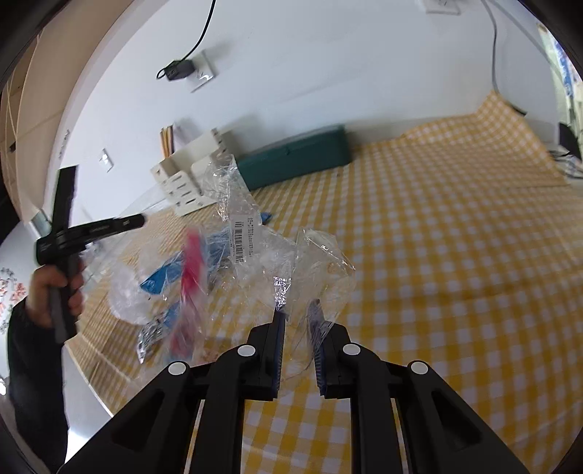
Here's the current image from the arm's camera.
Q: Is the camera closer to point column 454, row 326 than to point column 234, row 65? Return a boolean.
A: True
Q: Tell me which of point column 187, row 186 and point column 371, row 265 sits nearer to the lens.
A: Point column 371, row 265 is nearer.
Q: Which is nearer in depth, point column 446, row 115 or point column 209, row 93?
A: Looks like point column 446, row 115.
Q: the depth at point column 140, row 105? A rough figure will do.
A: 45 centimeters, roughly.
